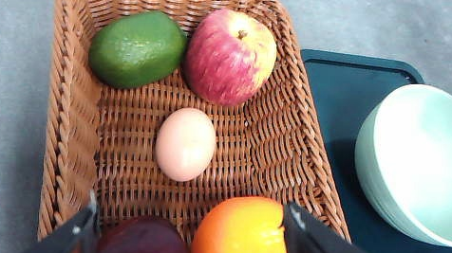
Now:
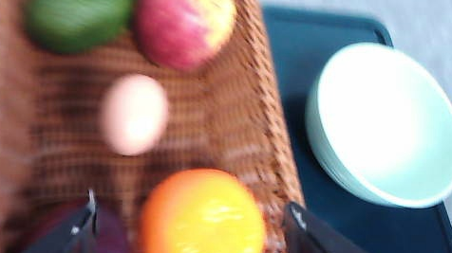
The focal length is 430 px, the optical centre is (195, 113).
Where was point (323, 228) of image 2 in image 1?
on the gripper
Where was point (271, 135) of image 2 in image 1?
[315, 167]
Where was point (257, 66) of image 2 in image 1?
[300, 103]
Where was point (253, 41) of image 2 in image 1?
[295, 79]
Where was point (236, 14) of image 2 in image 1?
[278, 55]
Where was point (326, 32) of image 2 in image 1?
[361, 75]
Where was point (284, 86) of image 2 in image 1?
[322, 124]
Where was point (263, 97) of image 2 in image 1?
[306, 131]
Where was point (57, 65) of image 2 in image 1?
[114, 99]
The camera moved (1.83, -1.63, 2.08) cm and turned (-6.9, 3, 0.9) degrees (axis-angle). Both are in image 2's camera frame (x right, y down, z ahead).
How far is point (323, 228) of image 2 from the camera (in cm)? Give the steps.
In image 1: it moves with the camera, so can't triangulate
Depth ≈ 10.9 cm
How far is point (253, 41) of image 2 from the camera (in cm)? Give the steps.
In image 1: (295, 79)
Lens distortion: small
Corrected for the turn = (295, 79) rotated by (6.9, -3, -0.9) degrees = (272, 25)
Shift in x = 272 - 253 = 19 px
Pixels from centre = 272 - 195 = 77 px
Depth = (focal length × move right - pixels from centre × move ahead) / shift = (430 × 1.83 - 77 × 2.08) / 19 = (786.9 - 160.16) / 19 = 626.74 / 19 = 33.0 cm
